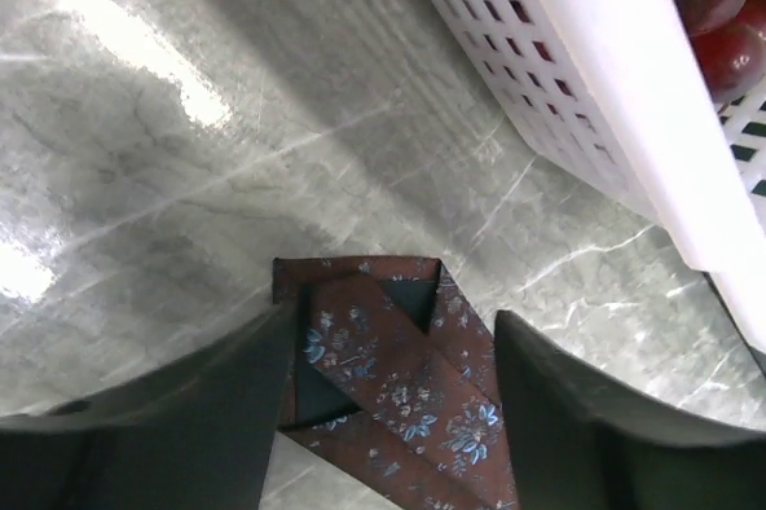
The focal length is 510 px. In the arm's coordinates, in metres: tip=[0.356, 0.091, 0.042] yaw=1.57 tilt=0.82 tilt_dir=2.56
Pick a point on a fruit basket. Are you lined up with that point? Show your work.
Fruit basket: at (608, 101)
Where the gripper would land if lowered straight down: (359, 299)
Offset right in the picture ≈ -0.003 m
Offset up in the picture ≈ 0.056 m
Picture right, in the arm's axes = (cos(yaw), sin(yaw)) = (cos(1.57), sin(1.57)) = (0.001, 1.000)
Picture up, in the arm's axes = (-sin(yaw), cos(yaw)) = (-1.000, 0.001)
Move = offset right × picture right + offset up × picture up = -0.003 × (0.001, 1.000) + 0.056 × (-1.000, 0.001) = (-0.056, -0.003) m
Target = tip + move = (0.356, 0.091) + (-0.056, -0.003) = (0.300, 0.088) m
Distance to move = √((-0.056)² + (-0.003)²) = 0.056 m
Lined up (within 0.02 m)? 0.056 ≥ 0.02, so no
